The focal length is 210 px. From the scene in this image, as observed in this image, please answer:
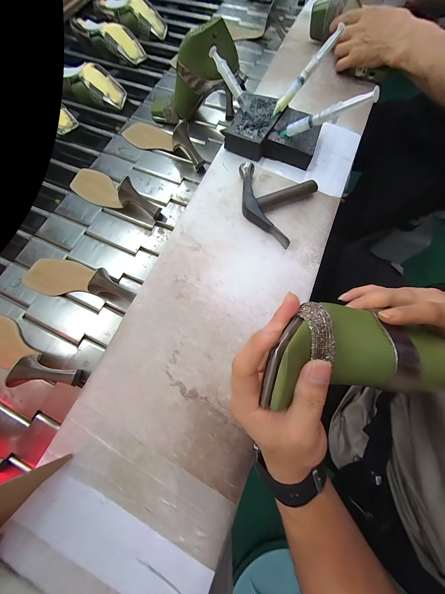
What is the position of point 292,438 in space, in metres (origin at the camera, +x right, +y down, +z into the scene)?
(0.055, 0.110, 0.160)

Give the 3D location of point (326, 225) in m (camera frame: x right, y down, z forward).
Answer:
(0.178, -0.123, 0.354)

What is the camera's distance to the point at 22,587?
22.0 centimetres

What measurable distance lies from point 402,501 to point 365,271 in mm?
414

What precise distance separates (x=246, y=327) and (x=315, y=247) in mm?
178

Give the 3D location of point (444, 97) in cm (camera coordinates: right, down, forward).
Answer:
(42.9, -38.6, 39.9)

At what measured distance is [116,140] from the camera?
508 mm

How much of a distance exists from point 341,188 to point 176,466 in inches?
19.80

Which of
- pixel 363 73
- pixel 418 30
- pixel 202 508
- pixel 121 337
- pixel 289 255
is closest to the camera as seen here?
pixel 202 508

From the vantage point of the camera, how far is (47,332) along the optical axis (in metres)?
0.368

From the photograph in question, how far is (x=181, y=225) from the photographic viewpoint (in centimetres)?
36.0

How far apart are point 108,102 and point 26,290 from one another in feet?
1.672

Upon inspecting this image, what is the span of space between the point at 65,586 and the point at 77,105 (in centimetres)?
93.3

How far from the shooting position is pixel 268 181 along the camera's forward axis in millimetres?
387

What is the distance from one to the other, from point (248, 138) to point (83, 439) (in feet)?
1.755

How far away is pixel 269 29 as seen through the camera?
611mm

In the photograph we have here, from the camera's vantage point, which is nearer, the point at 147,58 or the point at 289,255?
the point at 289,255

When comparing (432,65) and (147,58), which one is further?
(147,58)

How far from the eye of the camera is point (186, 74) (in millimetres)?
433

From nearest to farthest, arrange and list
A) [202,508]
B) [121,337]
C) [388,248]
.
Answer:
[202,508] < [121,337] < [388,248]

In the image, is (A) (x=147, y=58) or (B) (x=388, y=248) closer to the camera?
(A) (x=147, y=58)

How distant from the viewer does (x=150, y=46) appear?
620mm

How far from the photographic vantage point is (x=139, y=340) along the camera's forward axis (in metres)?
0.301
